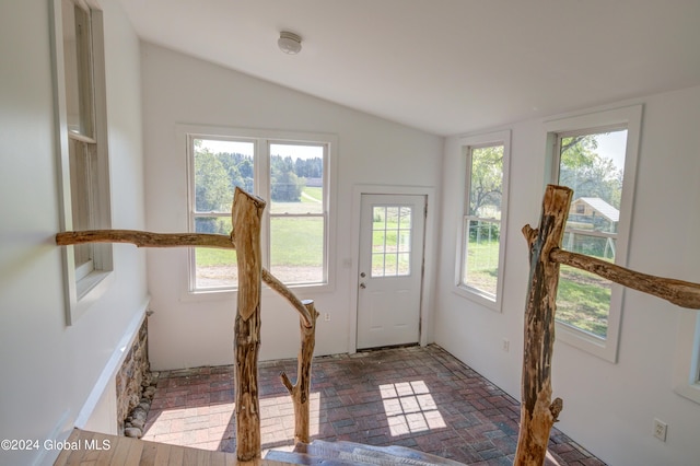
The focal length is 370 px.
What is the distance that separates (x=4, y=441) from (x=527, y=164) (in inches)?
151

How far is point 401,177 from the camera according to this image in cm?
462

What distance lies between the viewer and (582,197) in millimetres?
3053

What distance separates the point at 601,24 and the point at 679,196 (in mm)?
1224

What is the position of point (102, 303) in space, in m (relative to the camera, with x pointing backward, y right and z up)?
(-2.25, -1.51, -0.43)

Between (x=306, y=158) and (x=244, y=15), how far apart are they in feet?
6.01

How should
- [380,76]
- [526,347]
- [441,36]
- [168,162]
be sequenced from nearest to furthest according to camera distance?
[526,347] < [441,36] < [380,76] < [168,162]

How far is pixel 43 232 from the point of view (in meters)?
1.42

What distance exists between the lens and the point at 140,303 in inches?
137

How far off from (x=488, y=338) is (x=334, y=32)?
3.33m

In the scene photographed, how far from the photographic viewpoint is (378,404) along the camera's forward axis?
349 cm

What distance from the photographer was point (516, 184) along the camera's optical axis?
362 cm

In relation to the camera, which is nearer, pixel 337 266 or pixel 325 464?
pixel 325 464

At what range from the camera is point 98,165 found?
7.70 feet

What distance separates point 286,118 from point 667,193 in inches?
136

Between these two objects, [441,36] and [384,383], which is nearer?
[441,36]

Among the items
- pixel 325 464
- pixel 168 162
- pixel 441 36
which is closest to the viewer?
pixel 325 464

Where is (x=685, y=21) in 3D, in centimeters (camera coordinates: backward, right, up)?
(-174, 158, 100)

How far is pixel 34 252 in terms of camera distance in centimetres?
135

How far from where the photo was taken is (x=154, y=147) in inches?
148

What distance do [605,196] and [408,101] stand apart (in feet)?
6.31

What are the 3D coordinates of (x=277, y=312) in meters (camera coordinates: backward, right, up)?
(-4.28, -0.84, -0.92)

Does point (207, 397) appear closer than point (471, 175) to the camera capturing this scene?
Yes
